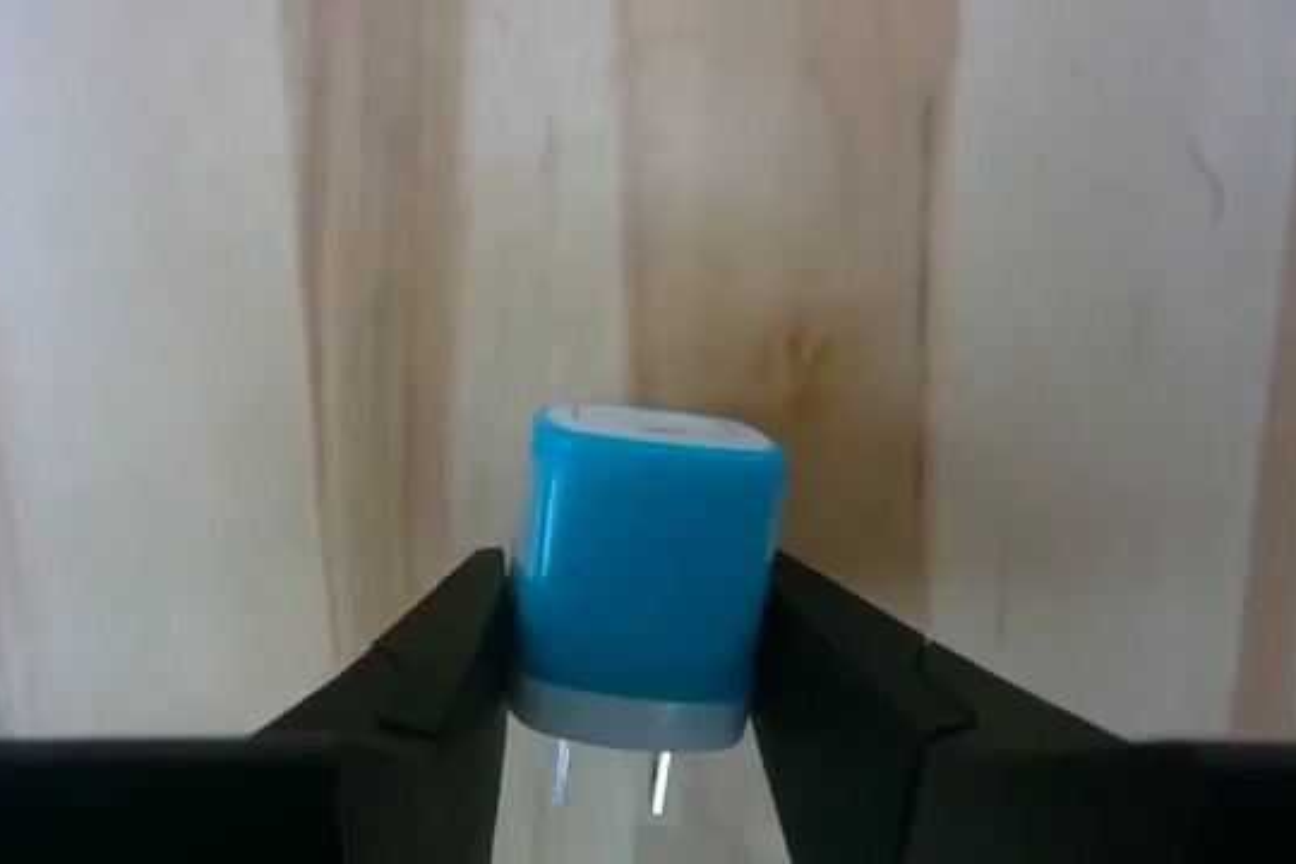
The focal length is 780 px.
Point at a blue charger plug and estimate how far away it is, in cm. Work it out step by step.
Position in the image: (642, 565)
Endpoints: (514, 593), (759, 625)
Apparent span = √((759 − 514)² + (625 − 593)²) = 247 px
Actual span ≈ 2.6 cm
Depth = focal length × actual span / apparent span = 780 × 2.6 / 247 = 8.2 cm
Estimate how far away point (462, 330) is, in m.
0.105
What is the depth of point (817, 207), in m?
0.100
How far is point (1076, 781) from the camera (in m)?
0.044
